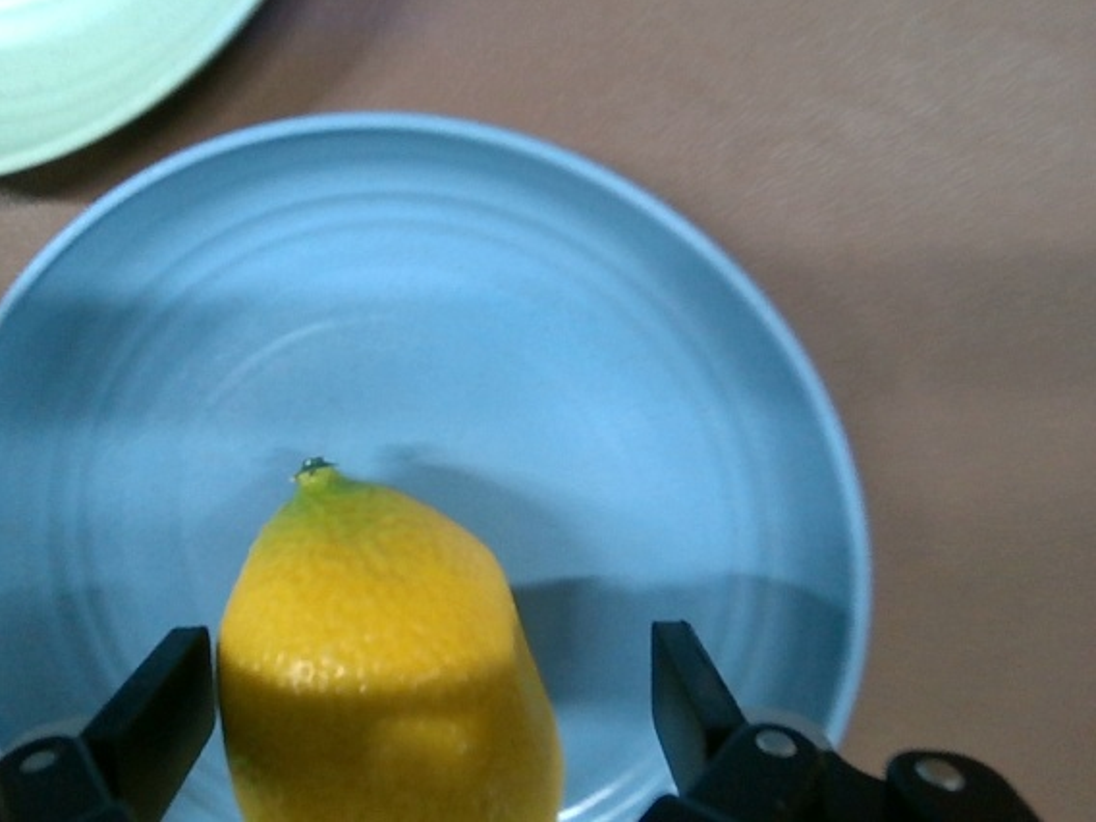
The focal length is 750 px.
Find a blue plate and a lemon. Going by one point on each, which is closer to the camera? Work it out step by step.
Blue plate: at (442, 305), depth ≈ 15.6 cm
Lemon: at (383, 695), depth ≈ 11.8 cm
Compare the depths: 11.8 < 15.6
Closer to the camera: lemon
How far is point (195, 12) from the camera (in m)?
0.141
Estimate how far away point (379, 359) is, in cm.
16.0
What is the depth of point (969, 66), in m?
0.151
